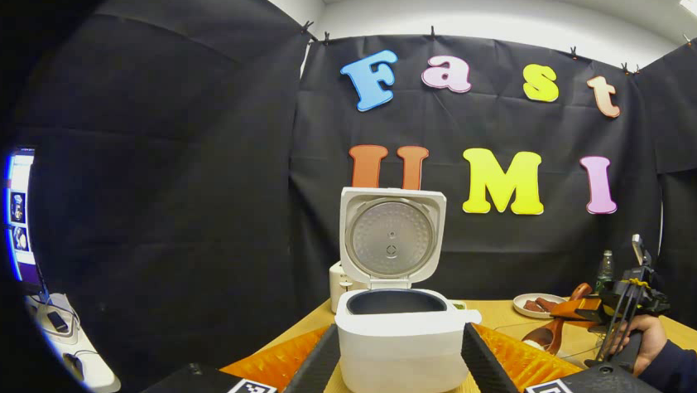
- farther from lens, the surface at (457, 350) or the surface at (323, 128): the surface at (323, 128)
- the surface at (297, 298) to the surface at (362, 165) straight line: 25.8 inches
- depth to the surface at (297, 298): 39.2 inches
